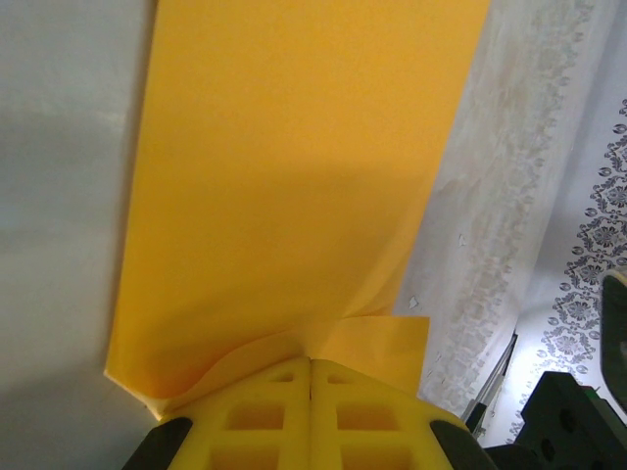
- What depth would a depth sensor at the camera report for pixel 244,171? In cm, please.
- About 6.4 centimetres.
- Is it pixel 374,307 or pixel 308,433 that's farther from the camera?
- Pixel 374,307.
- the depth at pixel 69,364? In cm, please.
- About 5.0 centimetres.
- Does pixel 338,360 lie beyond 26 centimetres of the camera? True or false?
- False.
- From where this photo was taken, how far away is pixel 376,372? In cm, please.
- About 11.7 centimetres.
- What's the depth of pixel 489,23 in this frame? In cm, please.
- About 13.3 centimetres.
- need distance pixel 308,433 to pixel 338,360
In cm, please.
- About 4.5 centimetres.
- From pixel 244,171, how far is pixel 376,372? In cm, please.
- About 8.1 centimetres.
